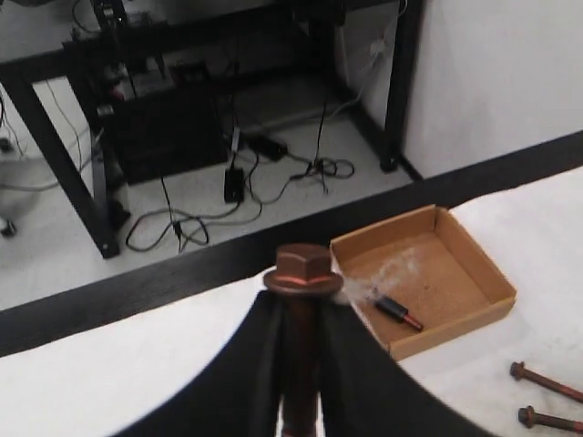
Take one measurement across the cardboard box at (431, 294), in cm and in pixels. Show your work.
Actual span ≈ 16.2 cm
Edge pixels: (399, 215), (450, 340)
Span in the image = √((450 - 399)² + (340 - 215)²) = 135 px
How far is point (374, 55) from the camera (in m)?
1.673
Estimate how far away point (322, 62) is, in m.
2.243
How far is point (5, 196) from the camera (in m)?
1.811
